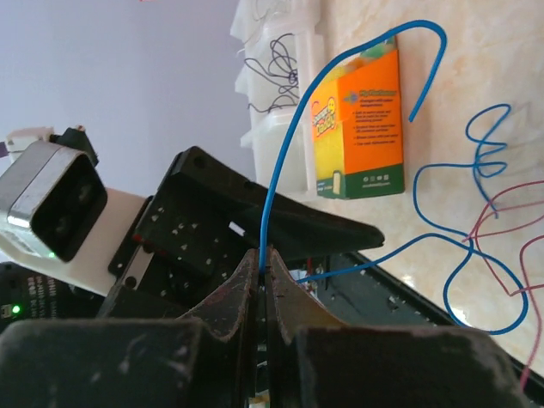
Depth to the point at (124, 186), please. (Unit: centimetres) Roughly is fine.
Estimated at 81 cm.

The point at (201, 266) closer than 10 cm to the lens? True or false?
false

Quick one: depth of the point at (454, 39) (centimetres)? Roughly is fine.
26 cm or so.

Do you think the point at (523, 190) or the point at (119, 289) is closer to the camera?
The point at (119, 289), I think.

